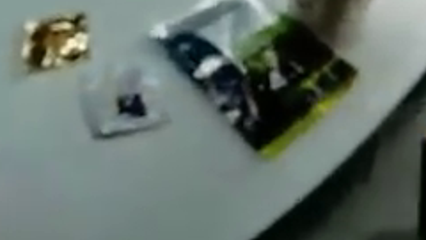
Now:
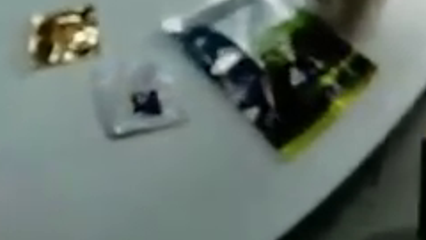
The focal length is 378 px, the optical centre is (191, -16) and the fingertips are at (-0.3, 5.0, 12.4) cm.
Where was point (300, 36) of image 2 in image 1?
[283, 41]
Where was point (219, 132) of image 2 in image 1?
[200, 133]
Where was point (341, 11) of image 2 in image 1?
[322, 16]
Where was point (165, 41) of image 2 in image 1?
[151, 47]
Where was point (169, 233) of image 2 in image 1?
[151, 229]
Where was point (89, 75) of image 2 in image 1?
[78, 79]
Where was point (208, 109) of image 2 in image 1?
[190, 111]
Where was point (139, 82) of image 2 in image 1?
[125, 86]
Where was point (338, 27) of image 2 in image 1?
[319, 32]
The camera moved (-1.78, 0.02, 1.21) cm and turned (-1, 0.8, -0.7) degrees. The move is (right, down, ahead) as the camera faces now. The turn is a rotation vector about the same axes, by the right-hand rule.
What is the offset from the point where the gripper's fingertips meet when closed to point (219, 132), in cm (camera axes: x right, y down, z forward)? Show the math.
Match in image 1: (200, 133)
Lens distortion: small
Corrected for the turn = (200, 133) rotated by (1, -0.8, 0.7) degrees = (193, 125)
Parallax in x = 193 - 219 = -26 px
Pixels from centre = 193 - 191 = 2 px
Depth = (focal length * move right - pixels from centre * move ahead) / parallax = (378 * (-1.78) - 2 * 1.21) / (-26) = (-672.84 - 2.42) / (-26) = -675.26 / (-26) = 26.0 cm
Right of the camera ~ 2.0 cm
Down from the camera ~ 10.7 cm
Offset = (right, down, depth) - fingertips = (2.0, 10.7, 26.0) - (-0.3, 5.0, 12.4) = (2.3, 5.7, 13.6) cm
Would closing now pinch that exact spot? no
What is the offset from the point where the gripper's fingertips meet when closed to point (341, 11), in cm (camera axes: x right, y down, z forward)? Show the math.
Match in image 1: (322, 16)
Lens distortion: too large to triangulate
Estimated depth ~ 30.8 cm
Right of the camera ~ 12.9 cm
Down from the camera ~ 2.3 cm
Offset = (right, down, depth) - fingertips = (12.9, 2.3, 30.8) - (-0.3, 5.0, 12.4) = (13.2, -2.7, 18.4) cm
Would closing now pinch that exact spot? no
